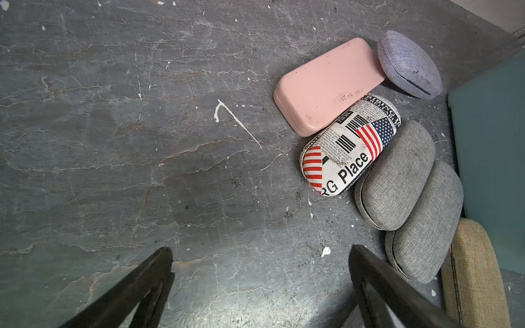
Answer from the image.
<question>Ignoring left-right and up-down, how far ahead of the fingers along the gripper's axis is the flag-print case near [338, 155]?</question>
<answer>4.4 in.</answer>
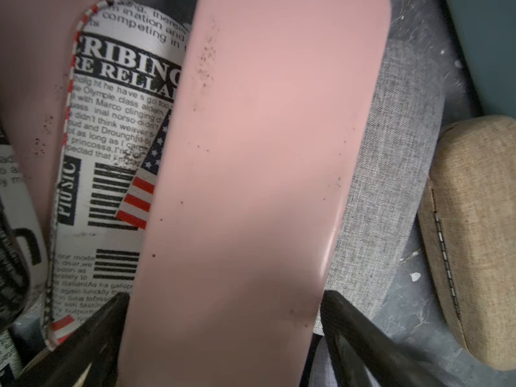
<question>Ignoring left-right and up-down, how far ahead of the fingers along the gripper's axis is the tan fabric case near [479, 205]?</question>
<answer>1.5 in.</answer>
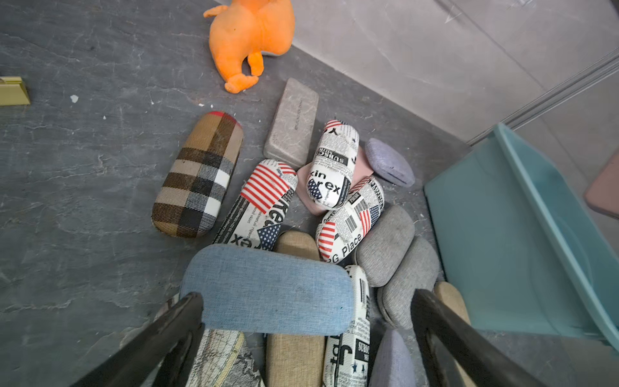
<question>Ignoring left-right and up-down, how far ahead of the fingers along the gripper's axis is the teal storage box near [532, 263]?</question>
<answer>5.7 in.</answer>
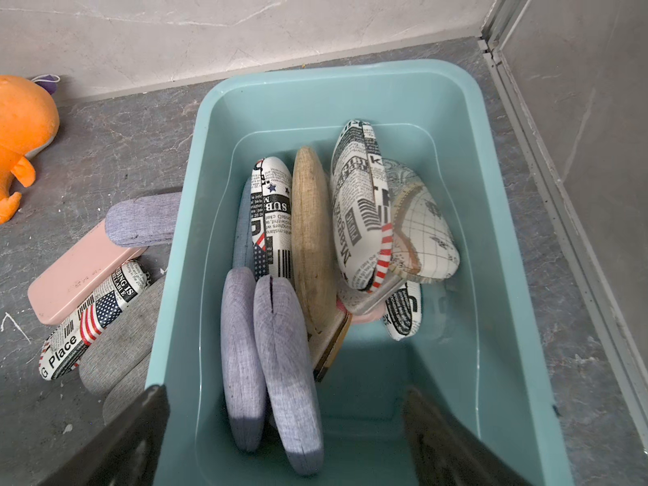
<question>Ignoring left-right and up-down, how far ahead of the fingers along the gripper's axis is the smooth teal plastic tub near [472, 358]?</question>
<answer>2.9 in.</answer>
